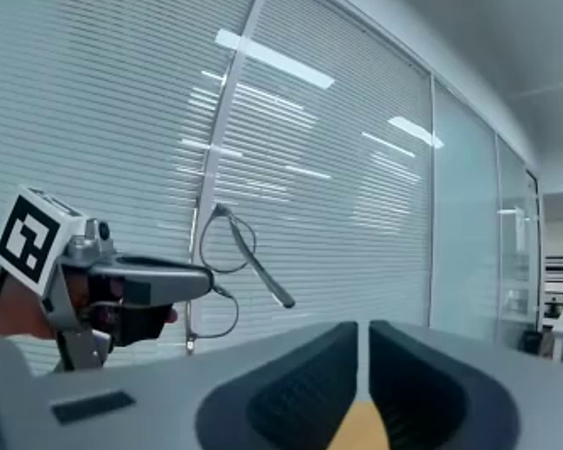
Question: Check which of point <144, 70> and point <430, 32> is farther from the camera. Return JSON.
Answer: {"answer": "point <430, 32>"}

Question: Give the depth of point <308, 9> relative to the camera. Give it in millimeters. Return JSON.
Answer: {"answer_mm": 883}

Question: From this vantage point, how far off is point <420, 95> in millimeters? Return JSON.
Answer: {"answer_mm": 1181}

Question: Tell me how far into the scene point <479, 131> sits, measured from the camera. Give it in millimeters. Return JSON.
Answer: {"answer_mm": 1507}

